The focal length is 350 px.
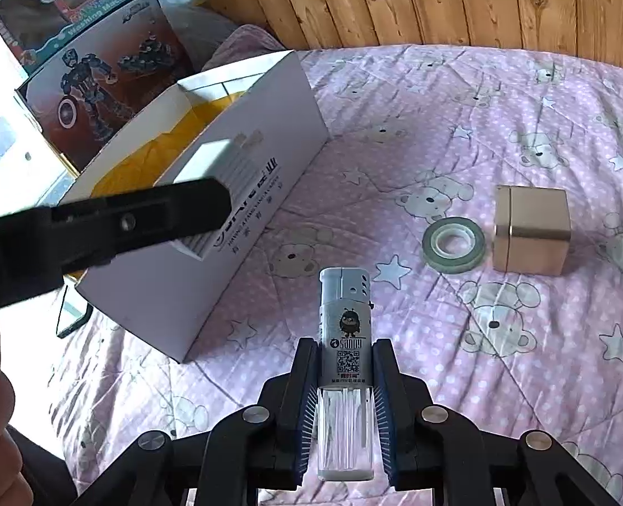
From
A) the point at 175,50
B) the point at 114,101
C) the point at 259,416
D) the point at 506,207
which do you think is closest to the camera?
the point at 259,416

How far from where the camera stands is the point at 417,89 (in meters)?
0.405

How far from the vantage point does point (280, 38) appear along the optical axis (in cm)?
68.7

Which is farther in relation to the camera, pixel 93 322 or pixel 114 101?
pixel 114 101

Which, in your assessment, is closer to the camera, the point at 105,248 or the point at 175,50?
the point at 105,248

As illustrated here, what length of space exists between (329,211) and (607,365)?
262mm

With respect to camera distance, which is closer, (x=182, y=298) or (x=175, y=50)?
(x=182, y=298)

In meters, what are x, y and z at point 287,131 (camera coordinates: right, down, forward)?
(-0.026, -0.123, 0.335)

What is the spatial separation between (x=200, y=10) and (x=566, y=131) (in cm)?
85.0

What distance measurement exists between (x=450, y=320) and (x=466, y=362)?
32 mm

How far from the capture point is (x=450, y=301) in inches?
8.64

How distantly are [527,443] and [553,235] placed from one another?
157mm

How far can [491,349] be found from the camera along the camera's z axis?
0.188m

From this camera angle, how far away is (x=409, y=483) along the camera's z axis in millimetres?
63

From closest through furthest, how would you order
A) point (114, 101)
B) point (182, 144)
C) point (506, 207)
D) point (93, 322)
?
point (506, 207) < point (93, 322) < point (182, 144) < point (114, 101)

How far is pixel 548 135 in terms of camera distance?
273mm

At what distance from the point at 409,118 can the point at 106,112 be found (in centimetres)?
71.8

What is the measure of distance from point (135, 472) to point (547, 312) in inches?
9.07

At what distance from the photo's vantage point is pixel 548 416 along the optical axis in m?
0.147

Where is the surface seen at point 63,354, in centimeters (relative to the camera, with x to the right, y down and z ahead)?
(-33.6, 13.0, 35.9)

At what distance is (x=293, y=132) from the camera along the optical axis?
342 millimetres

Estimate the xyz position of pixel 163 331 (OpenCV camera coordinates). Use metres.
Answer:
(-0.120, 0.061, 0.254)

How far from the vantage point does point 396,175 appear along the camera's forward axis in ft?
1.033
